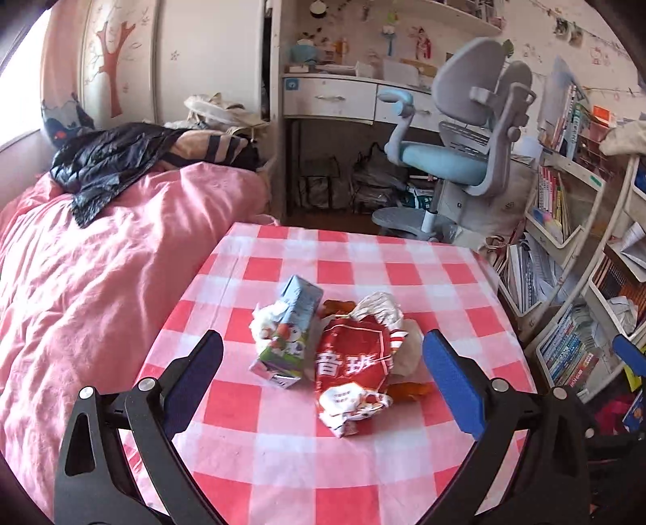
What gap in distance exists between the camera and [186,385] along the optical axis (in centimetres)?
7.3

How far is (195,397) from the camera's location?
7.8cm

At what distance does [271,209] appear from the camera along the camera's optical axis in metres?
1.199

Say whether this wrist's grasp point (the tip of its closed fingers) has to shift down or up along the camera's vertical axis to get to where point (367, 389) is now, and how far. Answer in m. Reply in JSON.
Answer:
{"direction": "down", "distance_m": 0.077}

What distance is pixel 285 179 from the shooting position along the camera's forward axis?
131.0 centimetres

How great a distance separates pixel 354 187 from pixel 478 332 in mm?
1254

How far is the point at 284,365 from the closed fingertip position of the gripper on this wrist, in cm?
10.6

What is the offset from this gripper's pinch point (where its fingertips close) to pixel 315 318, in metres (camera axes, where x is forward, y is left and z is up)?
(0.173, 0.007, -0.034)

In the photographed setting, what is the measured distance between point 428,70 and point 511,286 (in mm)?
1406

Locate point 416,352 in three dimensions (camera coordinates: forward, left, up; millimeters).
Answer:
(263, -112, -105)

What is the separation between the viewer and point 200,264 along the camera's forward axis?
39.0cm

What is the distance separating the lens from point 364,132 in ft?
4.778

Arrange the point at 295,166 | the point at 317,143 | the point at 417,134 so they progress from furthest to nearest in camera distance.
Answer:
the point at 317,143
the point at 295,166
the point at 417,134

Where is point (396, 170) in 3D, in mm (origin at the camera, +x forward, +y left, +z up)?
(1494, -490, 600)

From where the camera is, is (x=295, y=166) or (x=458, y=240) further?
(x=295, y=166)

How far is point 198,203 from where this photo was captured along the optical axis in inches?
18.71

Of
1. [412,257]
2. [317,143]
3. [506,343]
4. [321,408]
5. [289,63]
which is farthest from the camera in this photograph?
[317,143]

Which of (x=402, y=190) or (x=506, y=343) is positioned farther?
(x=402, y=190)

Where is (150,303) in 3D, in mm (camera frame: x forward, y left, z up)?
(285, 237, -57)

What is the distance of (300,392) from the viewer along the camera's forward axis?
0.236 metres

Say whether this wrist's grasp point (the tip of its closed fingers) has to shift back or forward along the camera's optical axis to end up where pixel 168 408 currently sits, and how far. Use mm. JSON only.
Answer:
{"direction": "back", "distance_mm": 72}

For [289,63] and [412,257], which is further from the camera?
[289,63]

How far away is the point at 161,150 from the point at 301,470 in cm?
75.2

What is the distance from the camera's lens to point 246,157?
2.473 feet

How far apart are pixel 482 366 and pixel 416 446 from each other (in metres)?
0.142

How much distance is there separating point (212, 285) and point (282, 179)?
1015 millimetres

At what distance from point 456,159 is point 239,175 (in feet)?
2.037
